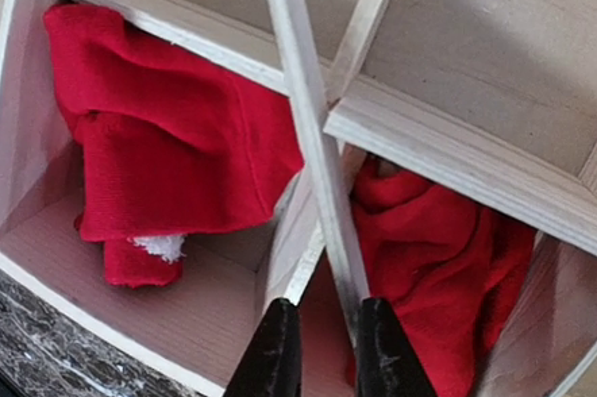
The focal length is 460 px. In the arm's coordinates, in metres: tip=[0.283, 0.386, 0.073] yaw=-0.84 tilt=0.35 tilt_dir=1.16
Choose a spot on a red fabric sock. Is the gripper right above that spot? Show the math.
Red fabric sock: at (447, 257)
Going straight down, the gripper lands at: (338, 279)
Offset right in the picture ≈ 0.023 m
Offset up in the picture ≈ -0.002 m
Picture right, in the arm's axes = (cos(yaw), sin(yaw)) = (cos(-0.84), sin(-0.84)) = (0.667, -0.745)
Picture up, in the arm's axes = (-sin(yaw), cos(yaw)) = (0.745, 0.667)
Move = offset right × picture right + offset up × picture up = 0.023 × (0.667, -0.745) + (-0.002) × (0.745, 0.667) = (0.014, -0.018) m
Goal = tip + move = (0.283, 0.386) + (0.014, -0.018) = (0.297, 0.368) m
Distance to move = √(0.014² + (-0.018)²) = 0.023 m
Lined up (within 0.02 m)? 0.023 ≥ 0.02, so no
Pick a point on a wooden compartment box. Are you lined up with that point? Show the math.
Wooden compartment box: at (516, 7)
Going straight down, the gripper lands at: (338, 279)
Offset right in the picture ≈ 0.042 m
Offset up in the picture ≈ 0.055 m
Picture right, in the arm's axes = (cos(yaw), sin(yaw)) = (cos(-0.84), sin(-0.84)) = (0.667, -0.745)
Picture up, in the arm's axes = (-sin(yaw), cos(yaw)) = (0.745, 0.667)
Move = offset right × picture right + offset up × picture up = 0.042 × (0.667, -0.745) + 0.055 × (0.745, 0.667) = (0.069, 0.005) m
Goal = tip + move = (0.283, 0.386) + (0.069, 0.005) = (0.352, 0.391) m
Distance to move = √(0.069² + 0.005²) = 0.069 m
Lined up (within 0.02 m)? 0.069 ≥ 0.02, so no
